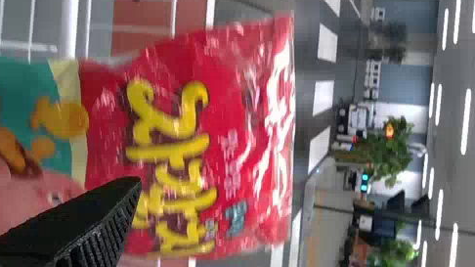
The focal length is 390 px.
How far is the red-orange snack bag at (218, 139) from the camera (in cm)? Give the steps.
Real size: about 12.2 cm
Edges: (88, 147), (293, 135)
Size in the image = sqrt((293 - 88)^2 + (147 - 135)^2) = 205 px
Depth = focal length * real size / size in the image = 390 * 12.2 / 205 = 23.2 cm
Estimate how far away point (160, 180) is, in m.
0.215
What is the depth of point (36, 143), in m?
0.201
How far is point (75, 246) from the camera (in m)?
0.107
